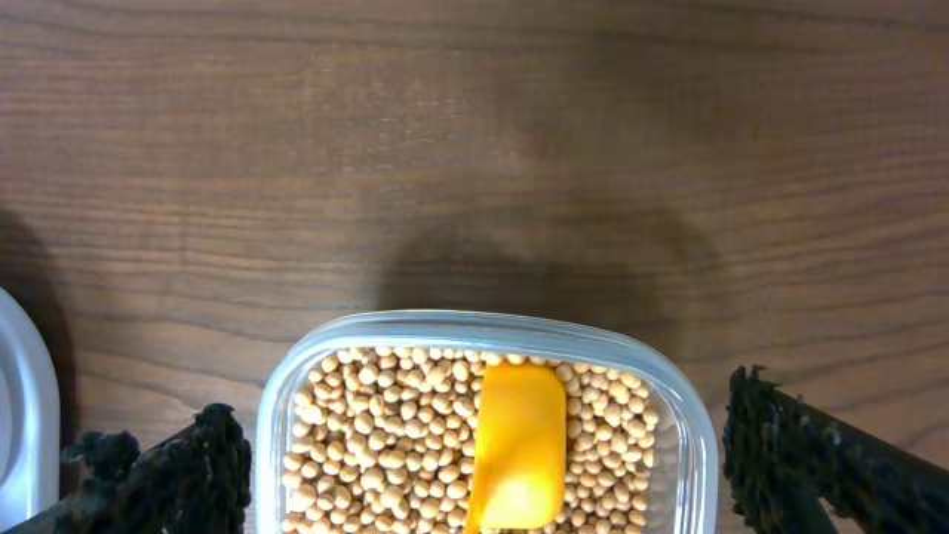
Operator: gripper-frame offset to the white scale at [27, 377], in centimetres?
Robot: The fingertips will meet the white scale at [27, 377] after a gripper-frame move of 22.3 centimetres to the left, 8.0 centimetres down and 12.1 centimetres forward.
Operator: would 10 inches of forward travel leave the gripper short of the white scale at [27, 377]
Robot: no
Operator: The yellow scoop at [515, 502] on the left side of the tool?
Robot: no
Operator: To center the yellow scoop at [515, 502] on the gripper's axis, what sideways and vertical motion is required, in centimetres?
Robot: Shift 1.5 centimetres to the right and 6.8 centimetres down.
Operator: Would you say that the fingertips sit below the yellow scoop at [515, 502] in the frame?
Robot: No.
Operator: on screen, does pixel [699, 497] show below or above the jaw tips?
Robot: In the camera image, pixel [699, 497] is below the jaw tips.
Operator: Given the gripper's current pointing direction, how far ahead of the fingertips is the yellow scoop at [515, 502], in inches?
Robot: Around 1.6 inches forward.
